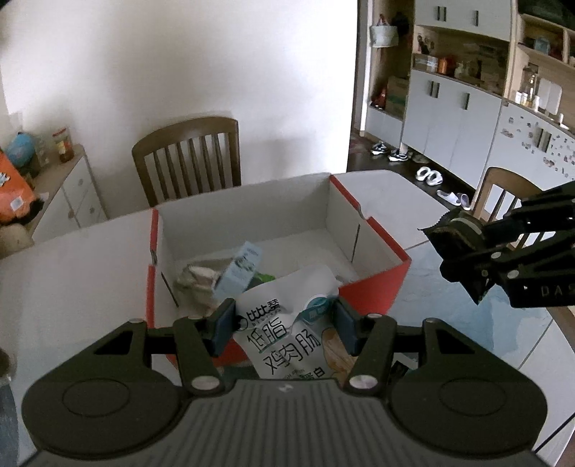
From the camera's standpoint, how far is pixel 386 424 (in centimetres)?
4.3

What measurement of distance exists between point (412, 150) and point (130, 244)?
2701 mm

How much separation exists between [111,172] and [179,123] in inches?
15.63

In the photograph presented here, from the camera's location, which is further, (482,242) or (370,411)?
(482,242)

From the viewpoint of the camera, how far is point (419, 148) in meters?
2.224

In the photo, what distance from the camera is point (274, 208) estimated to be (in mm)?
424

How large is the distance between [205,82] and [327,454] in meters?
1.162

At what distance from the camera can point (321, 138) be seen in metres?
1.283

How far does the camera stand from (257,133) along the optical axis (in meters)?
1.152

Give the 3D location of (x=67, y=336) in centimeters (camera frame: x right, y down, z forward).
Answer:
(-33.7, 15.2, 29.1)

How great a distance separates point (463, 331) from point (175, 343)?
0.384 metres

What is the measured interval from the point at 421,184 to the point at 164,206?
2244 millimetres

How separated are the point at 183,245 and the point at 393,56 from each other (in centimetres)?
296.4

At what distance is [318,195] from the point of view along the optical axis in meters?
0.434

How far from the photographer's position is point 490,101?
52.13 inches

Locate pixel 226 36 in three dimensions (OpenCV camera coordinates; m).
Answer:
(-0.235, -0.801, 0.827)

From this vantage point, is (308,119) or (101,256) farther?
(308,119)

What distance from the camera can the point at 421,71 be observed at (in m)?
1.815

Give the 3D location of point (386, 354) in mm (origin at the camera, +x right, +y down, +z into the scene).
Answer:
(30, 35, 70)

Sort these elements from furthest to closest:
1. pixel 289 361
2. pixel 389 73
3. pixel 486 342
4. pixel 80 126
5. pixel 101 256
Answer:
pixel 389 73 → pixel 80 126 → pixel 101 256 → pixel 486 342 → pixel 289 361

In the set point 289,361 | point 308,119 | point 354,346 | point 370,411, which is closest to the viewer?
point 370,411

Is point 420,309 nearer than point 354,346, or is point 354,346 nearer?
point 354,346

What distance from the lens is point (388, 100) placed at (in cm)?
235.8
